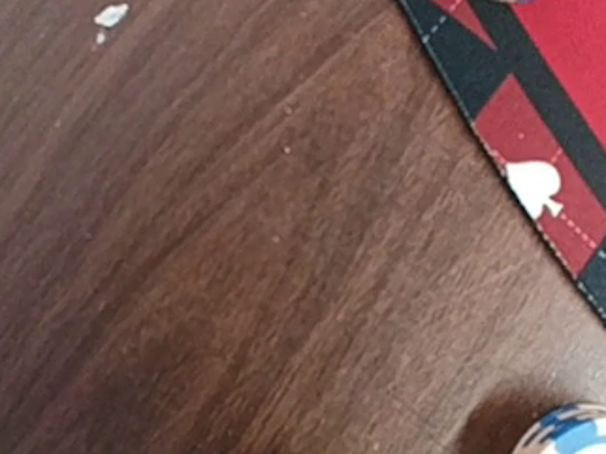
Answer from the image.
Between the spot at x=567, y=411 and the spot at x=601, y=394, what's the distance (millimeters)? 13 mm
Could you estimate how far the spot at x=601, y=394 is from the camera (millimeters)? 141 mm
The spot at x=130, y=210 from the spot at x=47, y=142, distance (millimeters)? 28 mm
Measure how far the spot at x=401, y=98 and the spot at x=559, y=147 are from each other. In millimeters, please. 40 mm
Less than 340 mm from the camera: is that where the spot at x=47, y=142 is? yes
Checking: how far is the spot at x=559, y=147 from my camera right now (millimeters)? 144 mm
